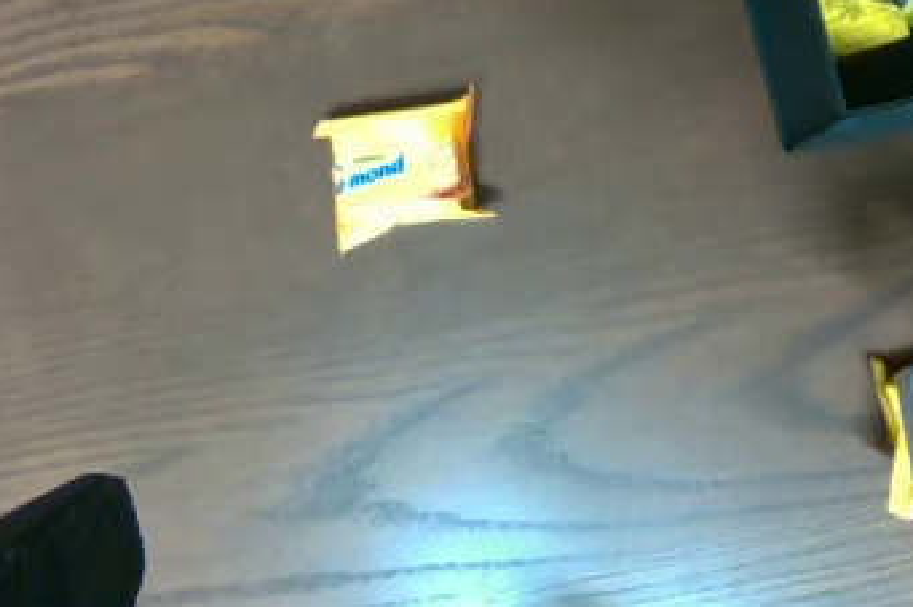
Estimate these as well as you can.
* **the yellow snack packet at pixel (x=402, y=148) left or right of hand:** Left
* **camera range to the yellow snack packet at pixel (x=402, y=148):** 38 centimetres
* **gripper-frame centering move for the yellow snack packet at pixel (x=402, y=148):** 6 centimetres left, 7 centimetres down
